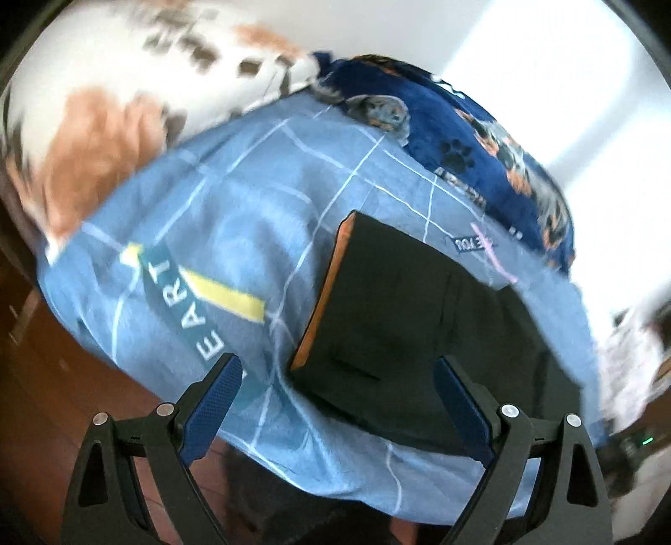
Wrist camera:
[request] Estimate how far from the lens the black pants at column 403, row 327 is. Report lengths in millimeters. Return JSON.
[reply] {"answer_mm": 194}
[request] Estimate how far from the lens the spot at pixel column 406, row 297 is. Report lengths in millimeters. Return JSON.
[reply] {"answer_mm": 204}
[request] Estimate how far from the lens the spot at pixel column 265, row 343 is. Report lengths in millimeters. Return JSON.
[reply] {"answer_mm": 179}
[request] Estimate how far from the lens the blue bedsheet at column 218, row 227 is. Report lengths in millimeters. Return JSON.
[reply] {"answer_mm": 204}
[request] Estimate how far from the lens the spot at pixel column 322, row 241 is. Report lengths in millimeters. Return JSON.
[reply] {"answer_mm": 236}
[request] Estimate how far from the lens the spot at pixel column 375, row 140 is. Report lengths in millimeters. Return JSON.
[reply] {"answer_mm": 403}
